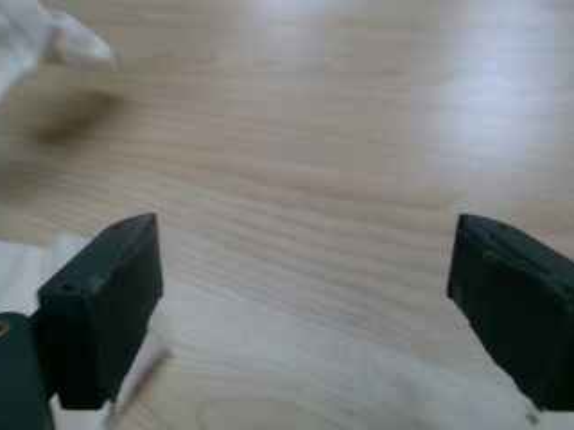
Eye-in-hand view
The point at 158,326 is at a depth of 6 inches.
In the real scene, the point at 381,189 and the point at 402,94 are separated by 3 inches, point to point.
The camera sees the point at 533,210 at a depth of 7 inches.
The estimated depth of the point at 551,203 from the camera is 7 inches.
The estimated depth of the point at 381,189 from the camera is 8 inches.
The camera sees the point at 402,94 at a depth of 9 inches.
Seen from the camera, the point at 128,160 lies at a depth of 9 inches.
